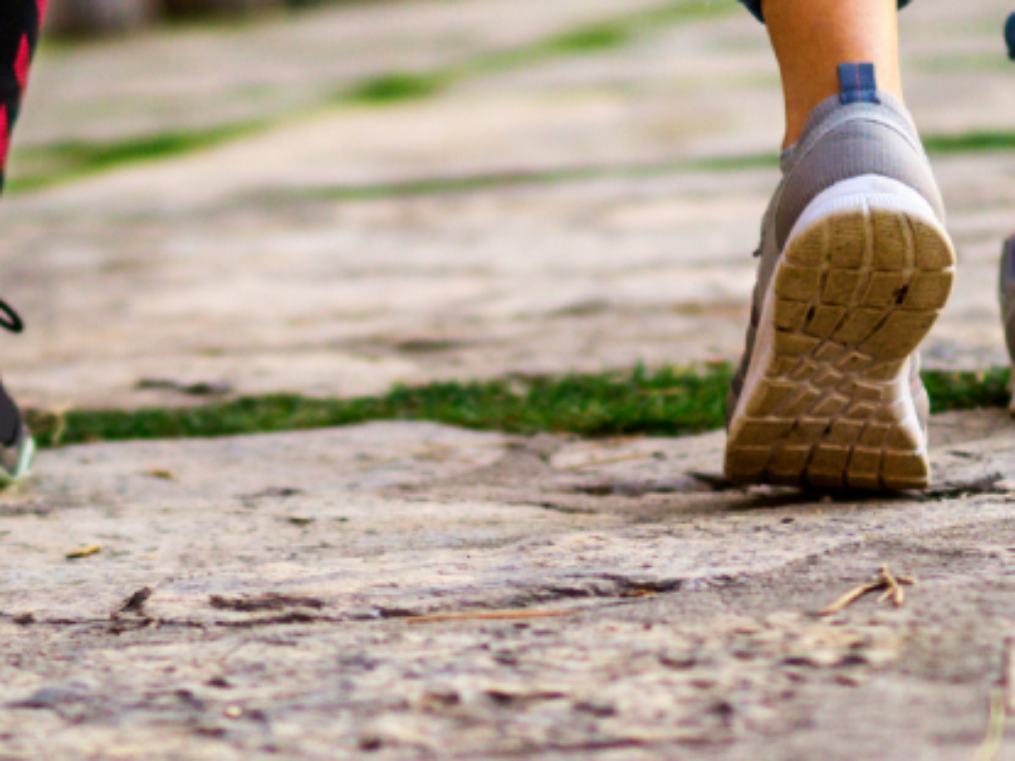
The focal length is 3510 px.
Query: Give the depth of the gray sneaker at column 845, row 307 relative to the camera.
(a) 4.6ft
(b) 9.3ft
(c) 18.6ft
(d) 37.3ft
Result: (a) 4.6ft
